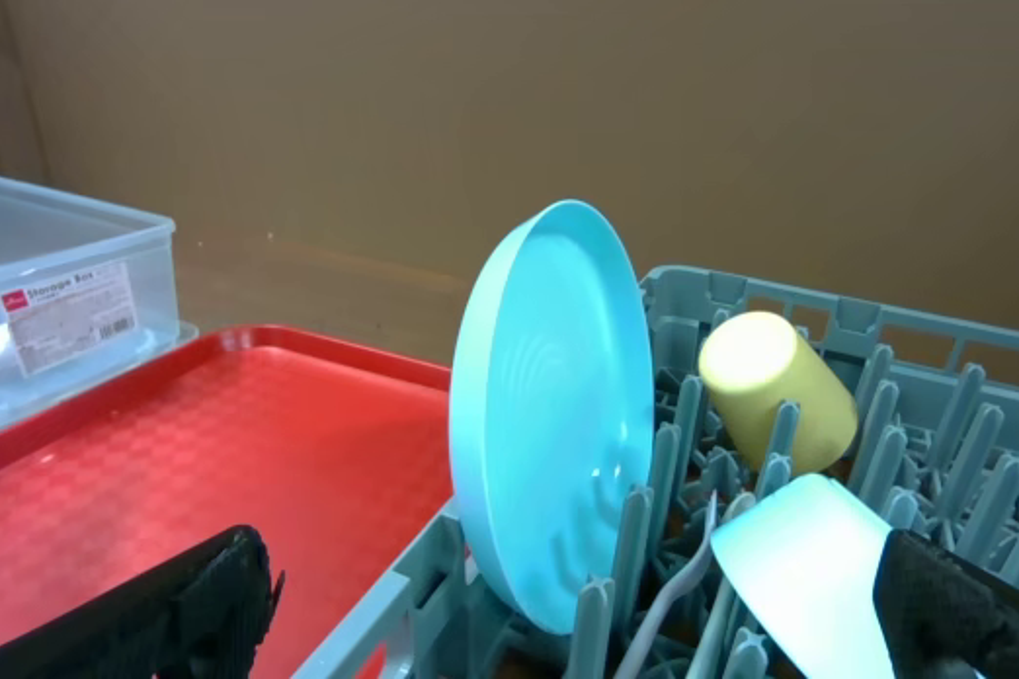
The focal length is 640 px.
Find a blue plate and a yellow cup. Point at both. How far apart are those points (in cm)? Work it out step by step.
Blue plate: at (549, 408), depth ≈ 30.0 cm
Yellow cup: at (762, 367), depth ≈ 33.3 cm
Difference across the image ≈ 11.2 cm
Depth difference = 33.3 - 30.0 = 3.3 cm
Distance = √(difference across the image² + depth difference²) = √(11.2² + 3.3²) = 11.7 cm
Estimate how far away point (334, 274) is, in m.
0.689
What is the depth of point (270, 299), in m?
0.615
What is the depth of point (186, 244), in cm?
73.4
